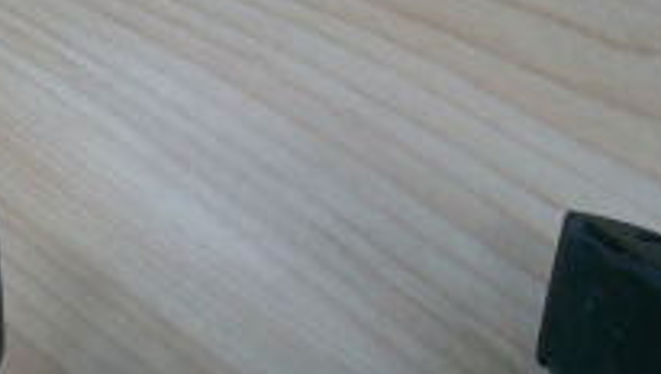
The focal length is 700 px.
Tell me if the surface at (x=227, y=204) is farther away than the surface at (x=569, y=24).
A. No
B. Yes

A

Depth reading at the surface at (x=623, y=201)?
A. 8.2 centimetres
B. 5.1 centimetres
C. 13.2 centimetres

C

how far past the surface at (x=288, y=356) is the surface at (x=365, y=17), depth-wise
A. 4.4 centimetres
B. 7.1 centimetres

A

distance from camera to the surface at (x=462, y=24)?
A. 23.4 centimetres
B. 15.6 centimetres

B

The surface at (x=349, y=214) — depth?
A. 27.1 centimetres
B. 57.0 centimetres
C. 12.9 centimetres
D. 119.9 centimetres

C

Straight-line distance, the surface at (x=623, y=201) to the surface at (x=288, y=356)?
A. 6.5 centimetres
B. 10.7 centimetres

A

